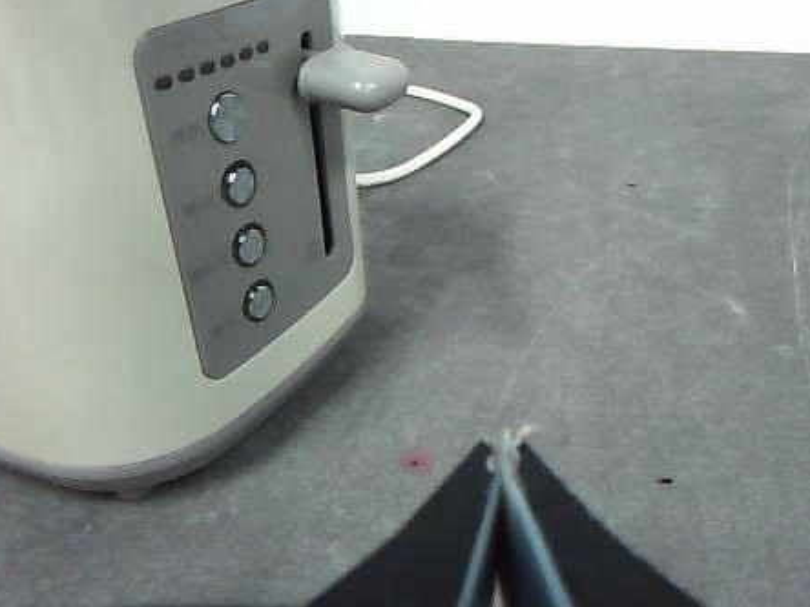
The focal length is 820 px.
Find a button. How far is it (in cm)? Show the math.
Location: (228, 110)
Opposite edges: (216, 137), (238, 95)
Span in pixels = √((238 - 216)² + (137 - 95)²) = 47 px
Real span ≈ 1.4 cm
Depth = focal length · real span / span in pixels = 820 · 1.4 / 47 = 24.4 cm
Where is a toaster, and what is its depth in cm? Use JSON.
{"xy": [143, 265], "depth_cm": 22.9}
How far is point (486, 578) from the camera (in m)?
0.104
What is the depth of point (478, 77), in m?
0.665
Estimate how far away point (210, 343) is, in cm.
25.7
